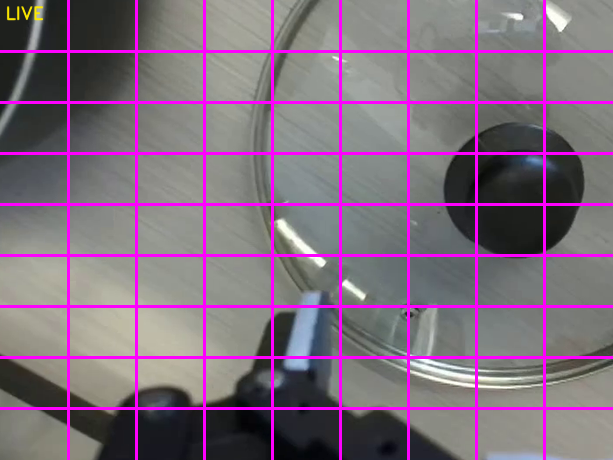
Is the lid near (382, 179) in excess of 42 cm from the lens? no
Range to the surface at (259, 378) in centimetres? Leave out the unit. 11.7
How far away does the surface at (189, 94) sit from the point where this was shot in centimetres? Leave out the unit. 31.9
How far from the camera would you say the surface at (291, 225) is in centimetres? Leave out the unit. 33.8
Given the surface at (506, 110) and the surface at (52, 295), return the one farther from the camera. surface at (52, 295)
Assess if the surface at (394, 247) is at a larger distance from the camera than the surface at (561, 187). yes
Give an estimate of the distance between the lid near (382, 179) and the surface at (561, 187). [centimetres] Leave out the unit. 9.7
